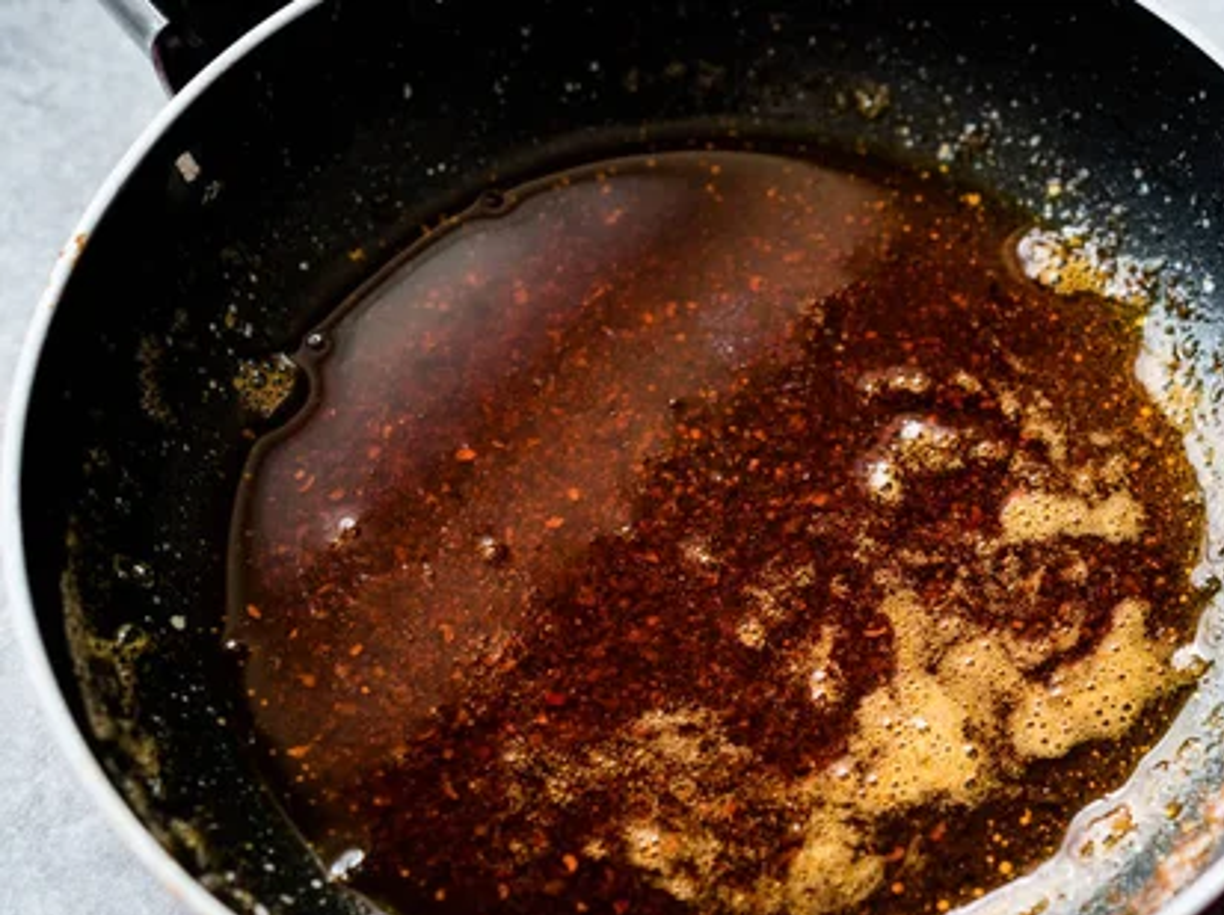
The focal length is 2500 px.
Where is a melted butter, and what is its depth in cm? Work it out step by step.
Pixel: (712, 570)
Edges: (250, 667), (1183, 472)
Size in pixels = sqrt((1183 - 250)^2 + (667 - 472)^2) = 953 px
True size ≈ 16.5 cm
Depth = focal length * true size / size in pixels = 2500 * 16.5 / 953 = 43.3 cm
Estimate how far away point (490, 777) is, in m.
0.415
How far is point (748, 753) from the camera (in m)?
0.416
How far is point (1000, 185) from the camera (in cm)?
47.6
